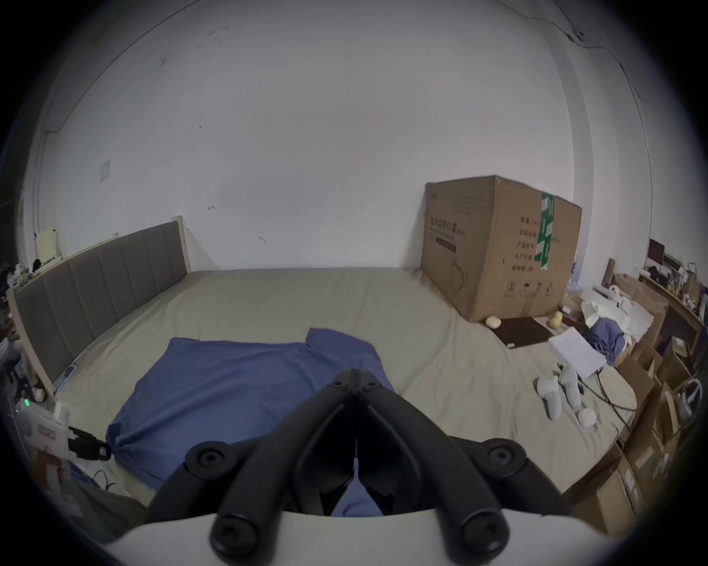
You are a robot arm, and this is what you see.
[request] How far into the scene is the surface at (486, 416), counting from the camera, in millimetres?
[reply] around 319 millimetres
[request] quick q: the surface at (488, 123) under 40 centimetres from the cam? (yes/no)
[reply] no
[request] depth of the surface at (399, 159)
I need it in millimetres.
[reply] around 992 millimetres
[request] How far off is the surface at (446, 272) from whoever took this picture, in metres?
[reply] around 0.860 metres
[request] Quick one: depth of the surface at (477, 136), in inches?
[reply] around 35.8 inches
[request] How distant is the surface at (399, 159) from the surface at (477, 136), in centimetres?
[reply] around 54.0 centimetres
